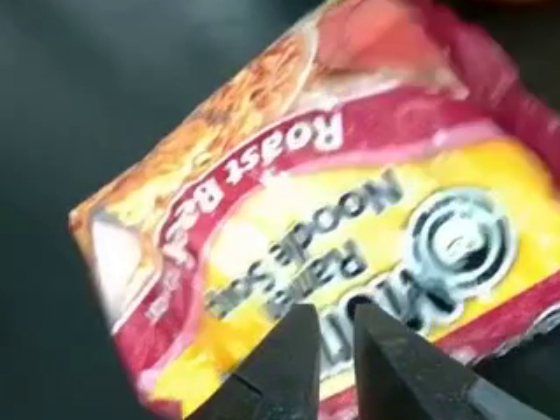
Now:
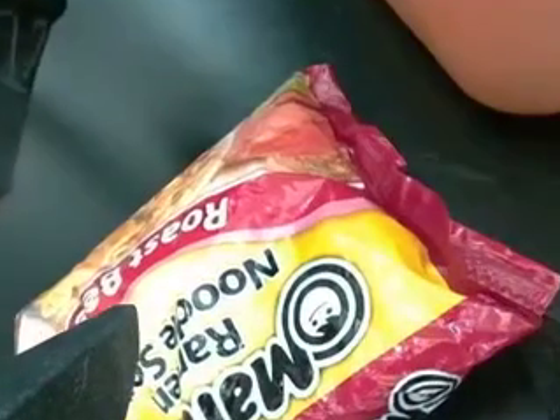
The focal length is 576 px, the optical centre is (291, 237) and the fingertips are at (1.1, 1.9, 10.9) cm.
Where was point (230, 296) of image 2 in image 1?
[350, 218]
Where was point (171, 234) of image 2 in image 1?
[274, 148]
